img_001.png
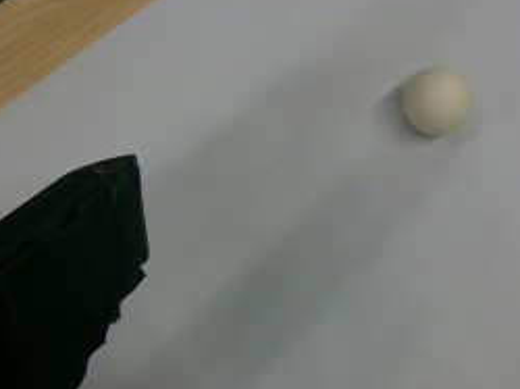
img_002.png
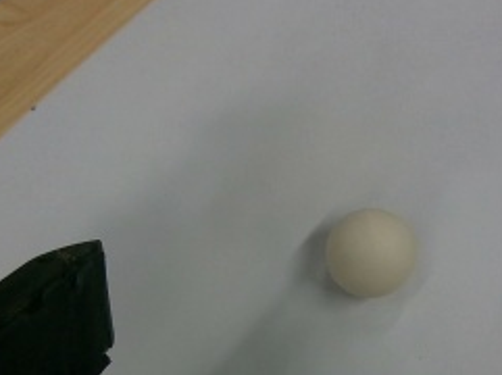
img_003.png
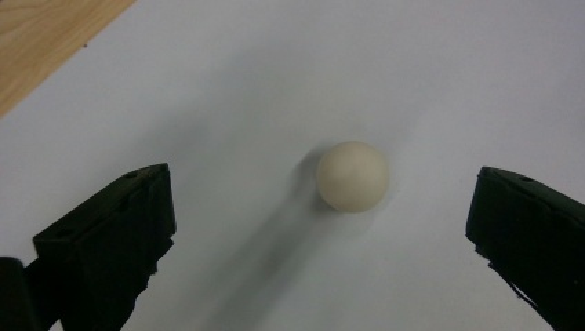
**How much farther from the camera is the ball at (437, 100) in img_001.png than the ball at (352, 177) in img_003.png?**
9.7 cm

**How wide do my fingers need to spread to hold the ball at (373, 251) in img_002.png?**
3.9 cm

